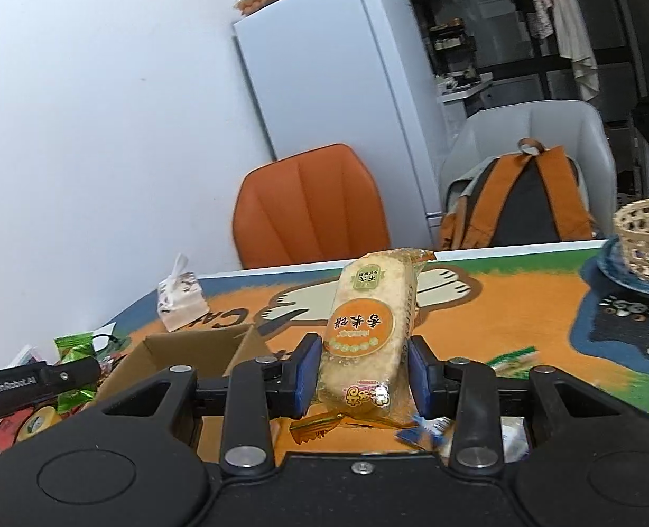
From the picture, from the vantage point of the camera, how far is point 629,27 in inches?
71.58

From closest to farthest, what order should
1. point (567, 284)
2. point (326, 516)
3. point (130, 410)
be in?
1. point (326, 516)
2. point (130, 410)
3. point (567, 284)

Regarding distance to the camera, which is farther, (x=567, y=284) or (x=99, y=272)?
(x=99, y=272)

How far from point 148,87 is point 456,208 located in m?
0.879

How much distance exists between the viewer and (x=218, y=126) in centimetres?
116.3

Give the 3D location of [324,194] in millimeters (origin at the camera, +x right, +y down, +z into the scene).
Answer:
(-2, -210, 1188)

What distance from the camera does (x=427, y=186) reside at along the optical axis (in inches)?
45.46

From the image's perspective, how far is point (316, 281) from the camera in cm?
65.5

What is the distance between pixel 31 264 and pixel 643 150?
2.123 metres

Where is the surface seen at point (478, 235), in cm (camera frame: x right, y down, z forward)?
(31.7, -5.8, 77.6)

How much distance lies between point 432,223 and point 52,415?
1112 millimetres

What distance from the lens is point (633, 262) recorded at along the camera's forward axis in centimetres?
32.3

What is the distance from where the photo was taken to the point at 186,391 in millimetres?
84

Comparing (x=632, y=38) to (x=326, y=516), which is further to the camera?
(x=632, y=38)

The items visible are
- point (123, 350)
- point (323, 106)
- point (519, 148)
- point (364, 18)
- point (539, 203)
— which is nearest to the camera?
point (123, 350)

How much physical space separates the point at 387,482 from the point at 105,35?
3.825 ft

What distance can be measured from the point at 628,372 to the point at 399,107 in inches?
39.06

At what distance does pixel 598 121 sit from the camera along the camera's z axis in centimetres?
66.2

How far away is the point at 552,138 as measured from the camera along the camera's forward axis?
762mm

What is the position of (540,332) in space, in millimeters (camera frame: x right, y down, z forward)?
(215, 72, 351)

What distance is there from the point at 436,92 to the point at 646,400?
1.376 metres

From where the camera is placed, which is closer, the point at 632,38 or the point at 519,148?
the point at 519,148

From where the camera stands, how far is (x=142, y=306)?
2.800 ft
